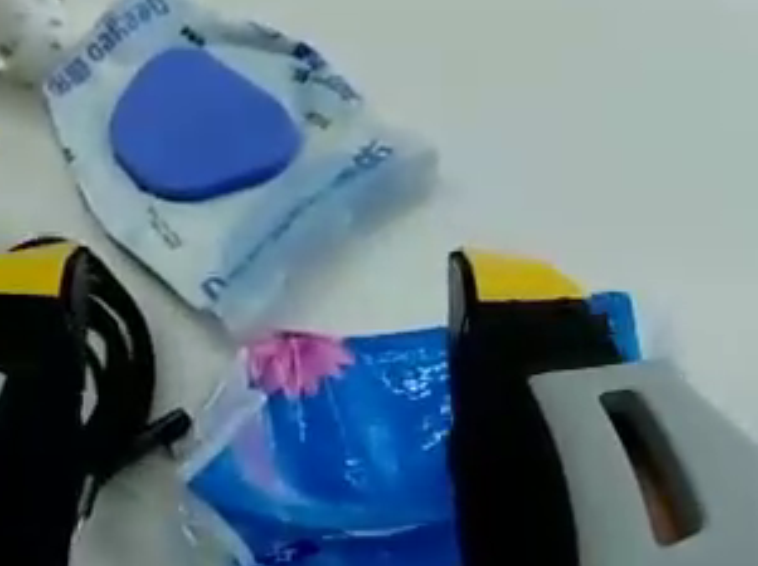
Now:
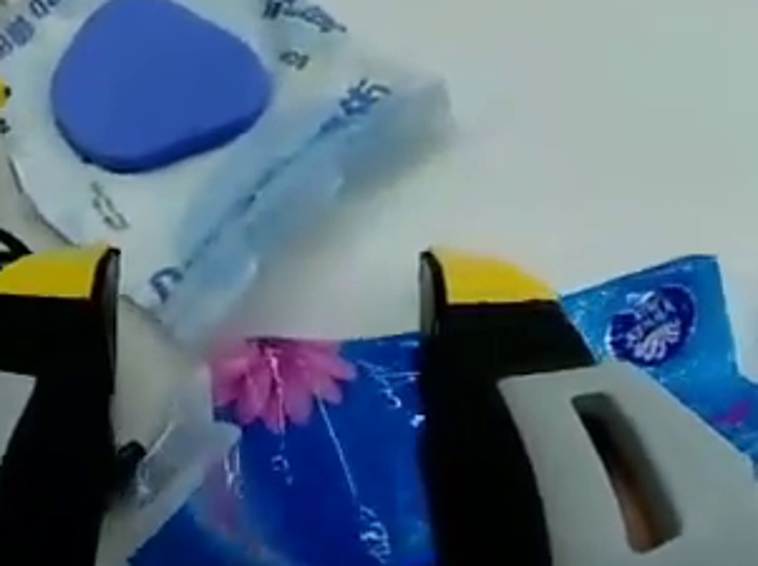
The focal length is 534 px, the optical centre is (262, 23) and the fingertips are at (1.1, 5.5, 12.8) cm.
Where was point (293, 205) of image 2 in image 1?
[314, 234]
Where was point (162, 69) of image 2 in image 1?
[209, 118]
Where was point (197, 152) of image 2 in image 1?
[238, 188]
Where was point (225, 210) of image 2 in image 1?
[261, 235]
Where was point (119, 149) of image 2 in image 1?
[171, 182]
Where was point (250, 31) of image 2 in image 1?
[282, 91]
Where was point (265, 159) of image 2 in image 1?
[293, 198]
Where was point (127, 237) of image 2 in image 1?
[179, 253]
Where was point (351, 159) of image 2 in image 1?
[359, 203]
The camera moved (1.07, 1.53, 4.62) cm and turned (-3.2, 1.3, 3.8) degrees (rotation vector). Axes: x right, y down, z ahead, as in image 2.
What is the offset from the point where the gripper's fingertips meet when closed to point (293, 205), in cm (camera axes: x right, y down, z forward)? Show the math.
Match in image 1: (314, 234)
Lens distortion: too large to triangulate
Depth by eye ≈ 13.6 cm
Right of the camera ≈ 0.8 cm
Down from the camera ≈ 4.8 cm
From the fingertips = (right, down, depth) - fingertips = (0.8, 4.8, 13.6) - (1.1, 5.5, 12.8) = (-0.3, -0.7, 0.8) cm
Between the fingers? maybe
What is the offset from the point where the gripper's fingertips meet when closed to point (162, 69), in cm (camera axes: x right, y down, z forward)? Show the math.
Match in image 1: (209, 118)
Lens distortion: small
With the camera's turn undone = (209, 118) rotated by (3.2, -1.3, -3.8) degrees = (203, 91)
Disparity in x = 203 - 162 = 41 px
Pixels from centre = 203 - 262 = -59 px
Depth = (focal length * move right - pixels from centre * move ahead) / disparity = (534 * 1.07 - (-59) * 4.62) / 41 = (571.38 - (-272.58)) / 41 = 843.96 / 41 = 20.6 cm
Right of the camera = (x - centre x) * depth / focal length = (162 - 262) * 20.6 / 534 = -3.9 cm
Down from the camera = (y - centre y) * depth / focal length = (69 - 23) * 20.6 / 534 = 1.8 cm
From the fingertips = (right, down, depth) - fingertips = (-3.9, 1.8, 20.6) - (1.1, 5.5, 12.8) = (-5.0, -3.7, 7.8) cm
Between the fingers? no
